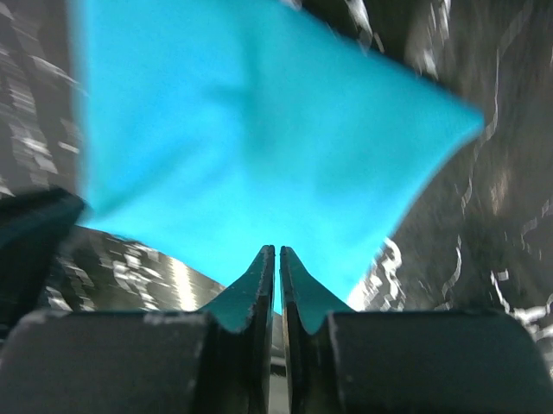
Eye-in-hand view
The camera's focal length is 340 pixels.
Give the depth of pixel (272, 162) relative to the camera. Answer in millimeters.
about 214 millimeters
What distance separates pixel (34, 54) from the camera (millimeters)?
about 224 millimeters
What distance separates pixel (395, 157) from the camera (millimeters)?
about 198 millimeters
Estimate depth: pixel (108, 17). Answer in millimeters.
about 197 millimeters
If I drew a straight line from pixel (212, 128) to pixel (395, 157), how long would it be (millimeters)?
about 113 millimeters
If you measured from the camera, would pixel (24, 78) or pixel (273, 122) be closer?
pixel (273, 122)
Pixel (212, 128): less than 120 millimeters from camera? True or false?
false
